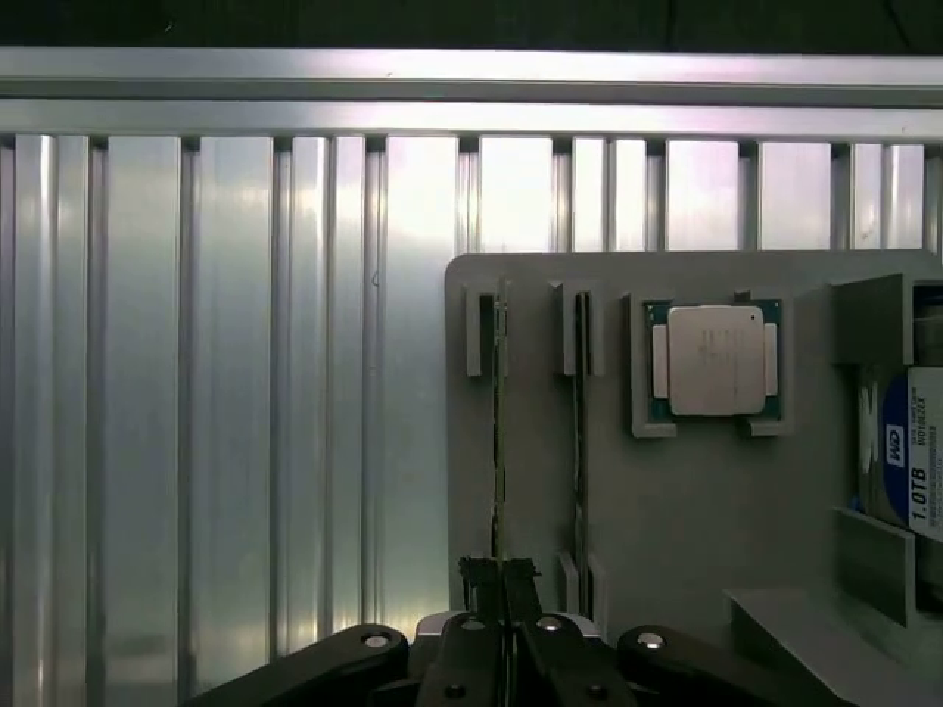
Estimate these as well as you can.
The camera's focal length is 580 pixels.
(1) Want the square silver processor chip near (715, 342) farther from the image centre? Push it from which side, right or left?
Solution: left
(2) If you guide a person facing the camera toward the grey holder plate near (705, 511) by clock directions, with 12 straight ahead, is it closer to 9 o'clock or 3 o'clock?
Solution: 9 o'clock
